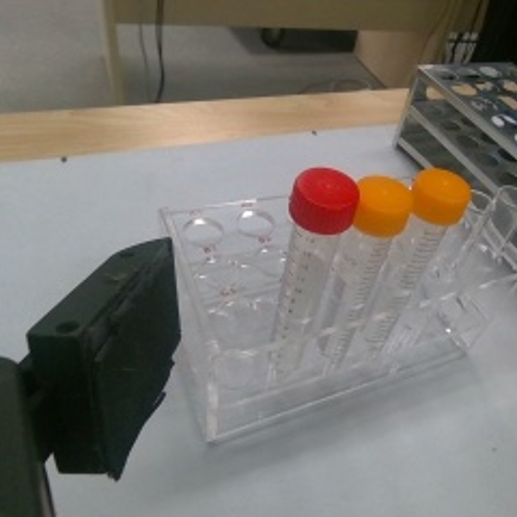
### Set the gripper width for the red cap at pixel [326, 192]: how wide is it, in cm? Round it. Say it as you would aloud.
Two centimetres

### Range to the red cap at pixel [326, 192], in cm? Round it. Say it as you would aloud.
Fourteen centimetres

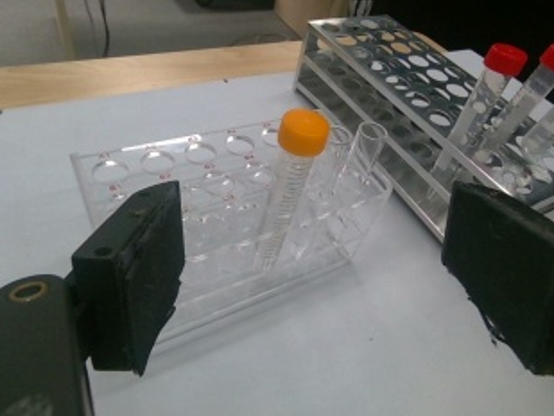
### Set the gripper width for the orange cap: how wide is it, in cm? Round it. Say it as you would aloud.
Two centimetres

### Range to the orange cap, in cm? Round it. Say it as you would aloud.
Sixteen centimetres

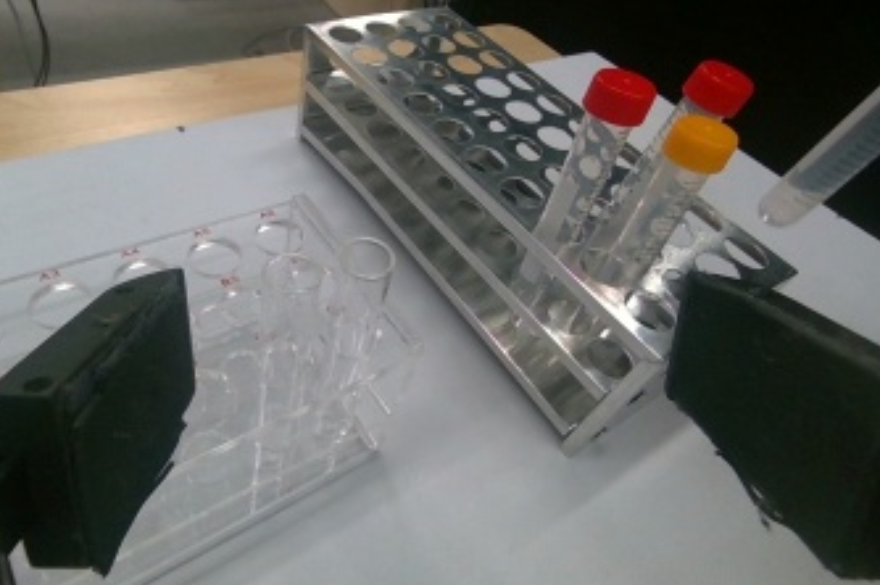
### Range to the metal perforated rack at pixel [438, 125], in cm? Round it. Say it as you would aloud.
Twenty-six centimetres

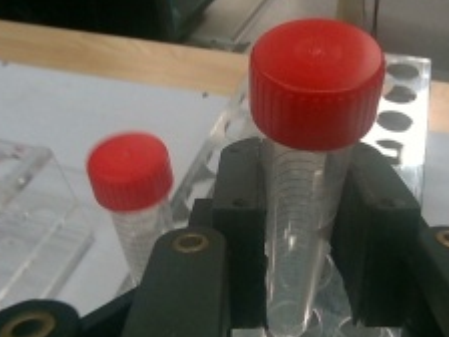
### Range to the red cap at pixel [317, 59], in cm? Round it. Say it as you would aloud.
Six centimetres

